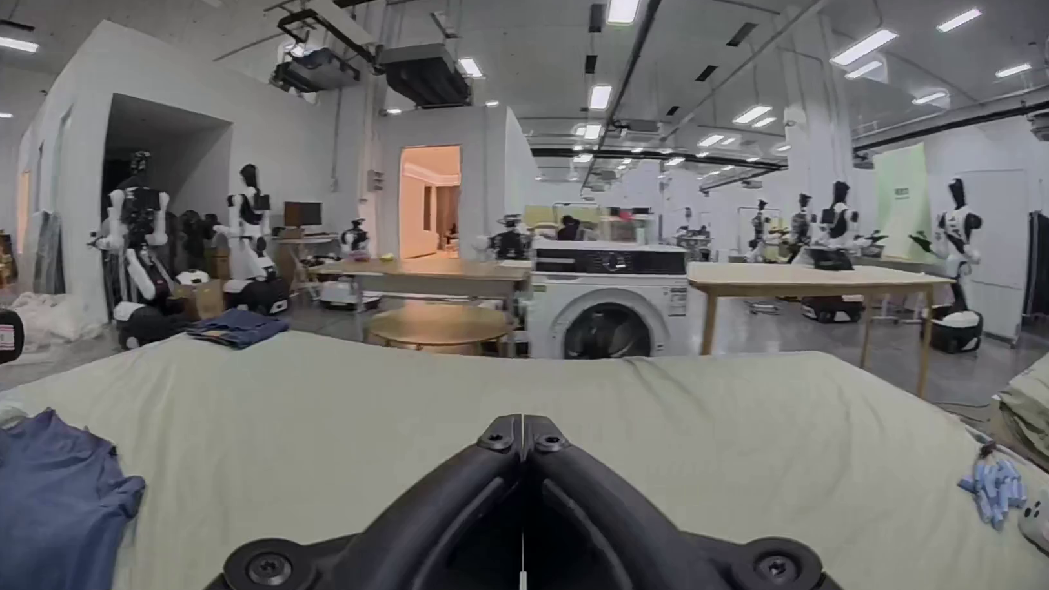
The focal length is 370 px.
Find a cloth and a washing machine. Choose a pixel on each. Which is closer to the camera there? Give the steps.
Cloth: at (239, 328), depth ≈ 85.5 cm
Washing machine: at (600, 297), depth ≈ 129.0 cm
Comparison: 85.5 < 129.0
Closer to the camera: cloth
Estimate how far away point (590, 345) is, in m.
1.354
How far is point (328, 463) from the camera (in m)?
0.425
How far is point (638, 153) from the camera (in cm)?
792.7
